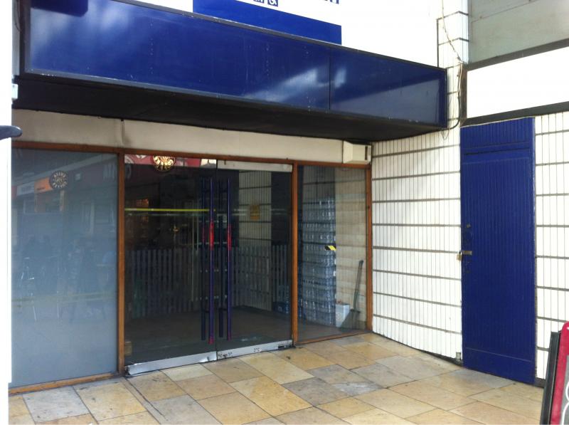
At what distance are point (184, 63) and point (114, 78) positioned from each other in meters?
0.61

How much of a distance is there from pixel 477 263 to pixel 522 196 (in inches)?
35.6

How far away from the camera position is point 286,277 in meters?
6.75

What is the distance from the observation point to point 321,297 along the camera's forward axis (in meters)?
7.09

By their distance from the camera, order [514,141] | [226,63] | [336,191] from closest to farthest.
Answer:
[226,63] → [514,141] → [336,191]

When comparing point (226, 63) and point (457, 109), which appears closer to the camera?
point (226, 63)

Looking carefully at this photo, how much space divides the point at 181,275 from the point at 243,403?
167 cm

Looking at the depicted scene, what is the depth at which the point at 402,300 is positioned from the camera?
6.90m

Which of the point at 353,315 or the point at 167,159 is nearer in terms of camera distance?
the point at 167,159

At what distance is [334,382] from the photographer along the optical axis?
18.2ft

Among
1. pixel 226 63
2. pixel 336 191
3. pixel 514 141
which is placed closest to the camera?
pixel 226 63

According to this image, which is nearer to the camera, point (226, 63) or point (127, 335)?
point (226, 63)

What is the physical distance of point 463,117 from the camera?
613cm

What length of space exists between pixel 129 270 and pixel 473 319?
3.80 metres

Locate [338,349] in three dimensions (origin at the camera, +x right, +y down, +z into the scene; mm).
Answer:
(669, 1701, 6652)

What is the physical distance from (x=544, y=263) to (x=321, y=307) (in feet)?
9.34

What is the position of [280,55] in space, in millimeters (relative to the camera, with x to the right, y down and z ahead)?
(-36, -1460, 4961)

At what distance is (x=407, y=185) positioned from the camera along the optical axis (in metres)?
6.81

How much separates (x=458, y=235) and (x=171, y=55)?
12.4 feet

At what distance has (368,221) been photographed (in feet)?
24.2

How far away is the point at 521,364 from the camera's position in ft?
18.1

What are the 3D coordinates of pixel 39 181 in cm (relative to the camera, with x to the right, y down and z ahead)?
(-234, -30, 511)

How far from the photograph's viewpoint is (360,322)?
739 cm
